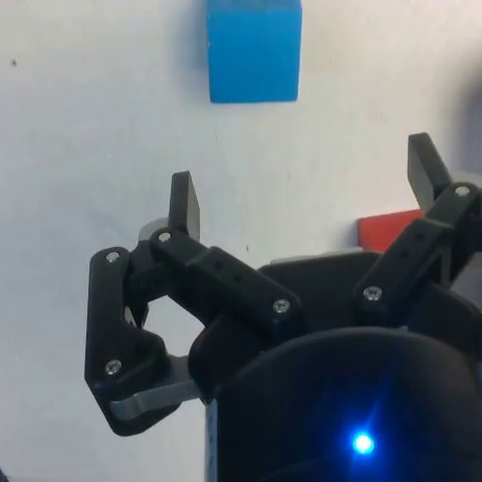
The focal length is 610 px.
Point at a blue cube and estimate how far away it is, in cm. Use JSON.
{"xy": [253, 49], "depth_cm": 31.6}
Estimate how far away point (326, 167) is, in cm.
42.1
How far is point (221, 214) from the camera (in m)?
0.443
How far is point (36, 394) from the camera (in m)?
0.564
